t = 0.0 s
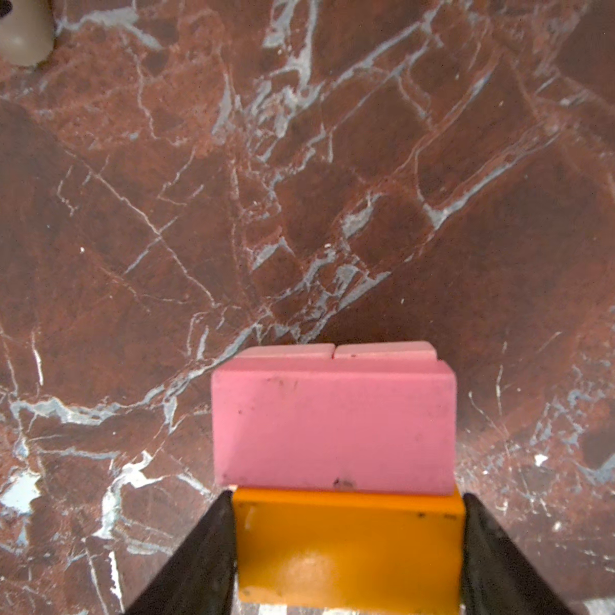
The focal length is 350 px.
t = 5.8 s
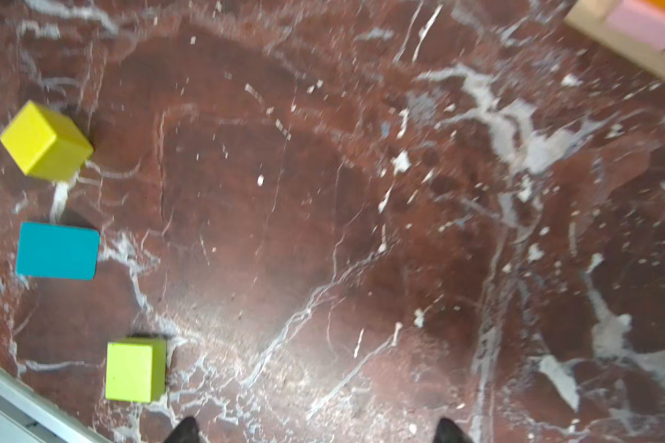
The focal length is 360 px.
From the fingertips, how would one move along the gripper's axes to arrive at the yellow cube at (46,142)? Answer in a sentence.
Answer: Measured from the fingertips in the gripper frame, the yellow cube at (46,142) lies 0.154 metres to the left, 0.033 metres up and 0.152 metres forward.
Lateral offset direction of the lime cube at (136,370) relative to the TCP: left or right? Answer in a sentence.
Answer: With the gripper as reference, the lime cube at (136,370) sits to the left.
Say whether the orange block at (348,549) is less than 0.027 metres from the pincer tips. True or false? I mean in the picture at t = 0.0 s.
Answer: True.
